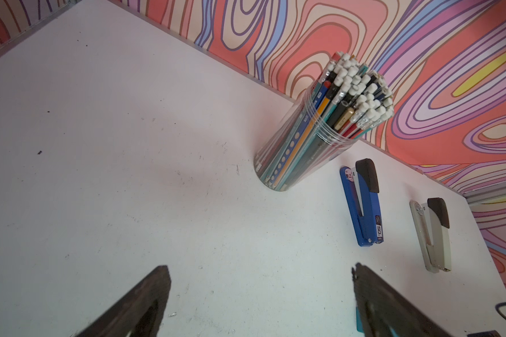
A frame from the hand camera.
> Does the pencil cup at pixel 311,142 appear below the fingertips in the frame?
no
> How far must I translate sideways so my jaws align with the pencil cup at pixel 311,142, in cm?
right by 5.9 centimeters
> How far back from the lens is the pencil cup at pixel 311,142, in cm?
22.1 centimeters
